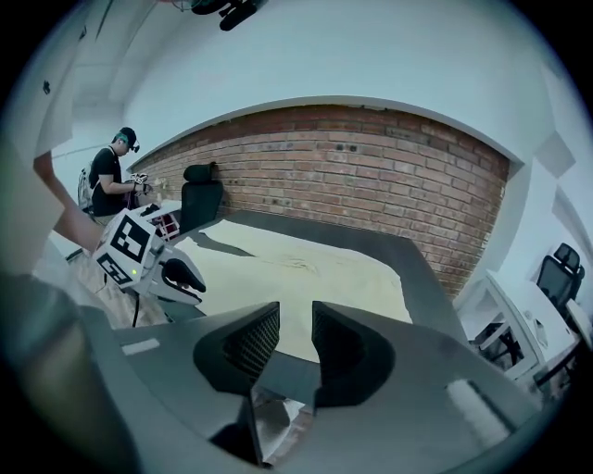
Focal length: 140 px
How far away from the viewer does the point at (333, 163) sit?
Options: 70.9 cm | 124.8 cm | 40.3 cm

70.9 cm

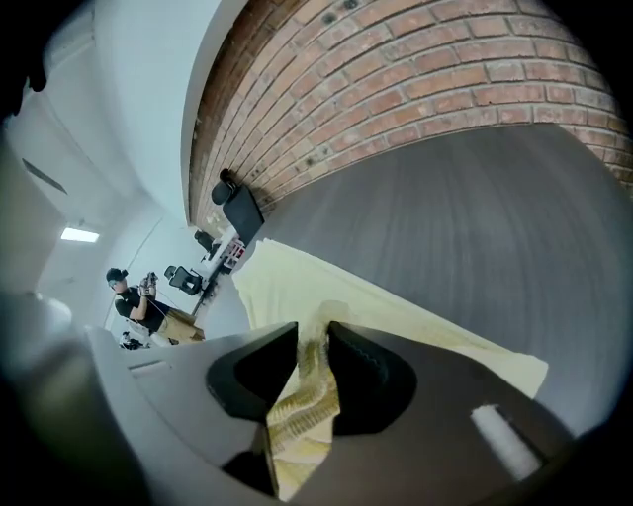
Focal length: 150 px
How far away from the viewer does the point at (382, 192) sit?
Options: 45.6 cm | 31.3 cm | 21.4 cm

31.3 cm

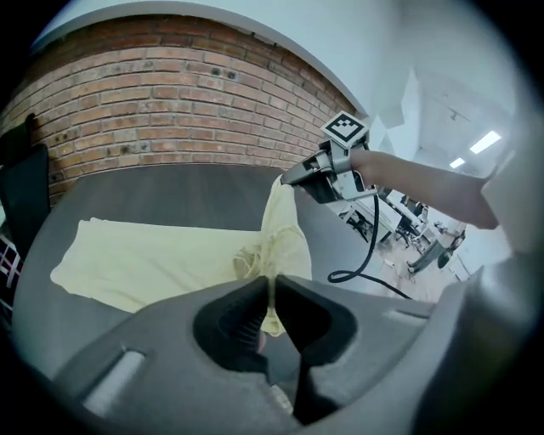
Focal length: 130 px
How far away from the viewer does the point at (272, 98) sit?
Options: 77.0 cm | 38.5 cm | 54.4 cm

54.4 cm

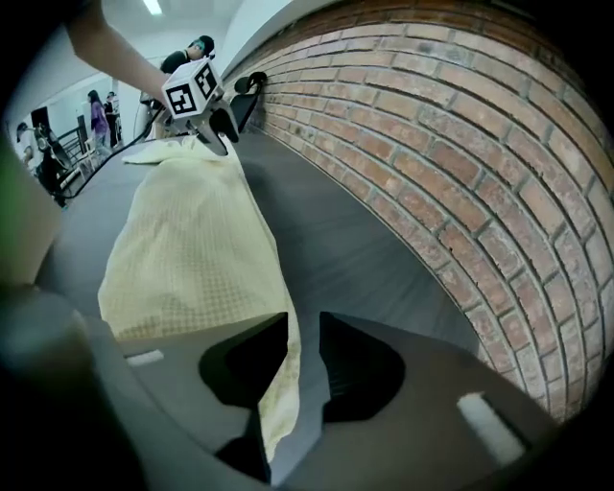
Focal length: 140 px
How far away from the viewer does the point at (345, 262) sit?
Options: 10.9 cm | 22.1 cm

22.1 cm

